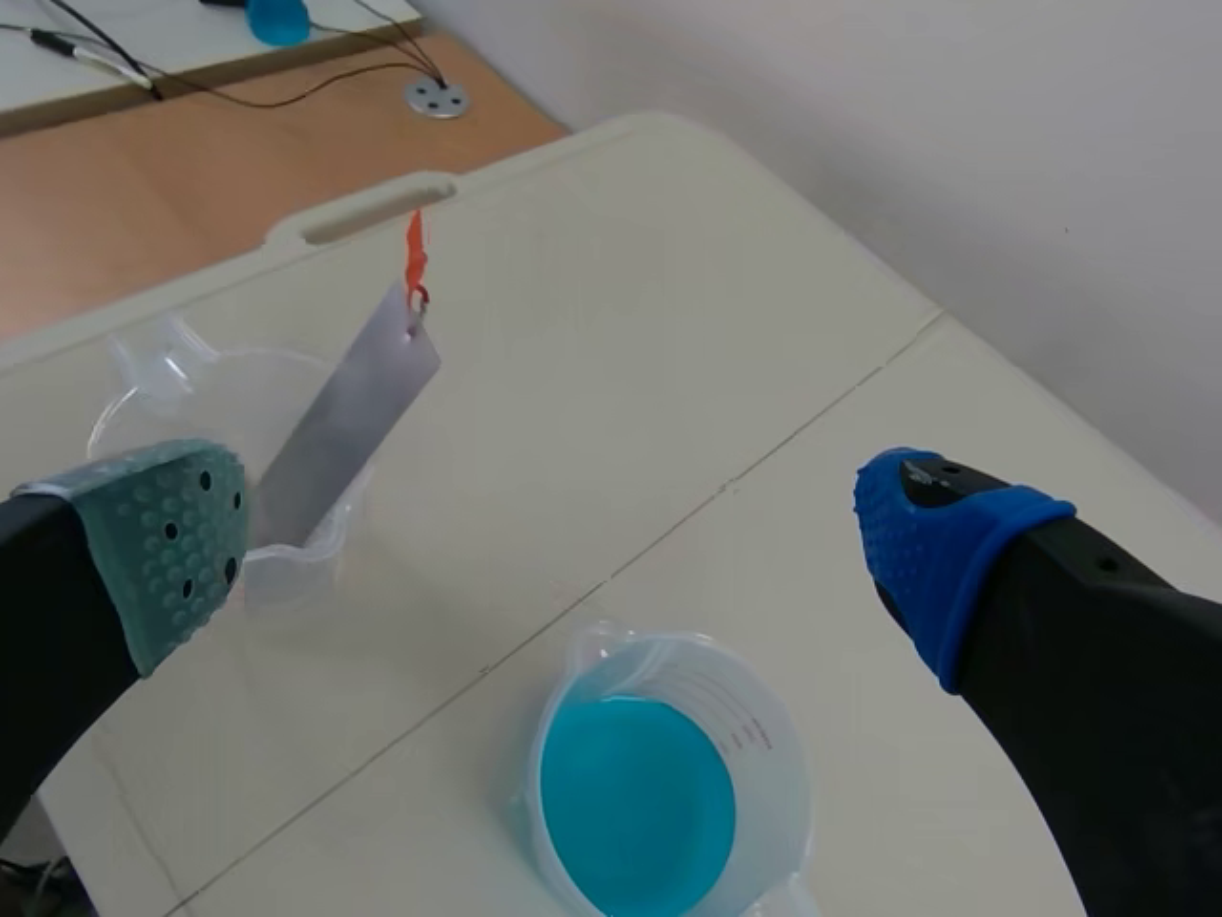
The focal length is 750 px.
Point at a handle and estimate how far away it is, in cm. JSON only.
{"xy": [340, 218], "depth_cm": 45.7}
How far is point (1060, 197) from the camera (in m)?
0.547
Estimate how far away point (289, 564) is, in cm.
24.3
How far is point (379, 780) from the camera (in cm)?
28.7
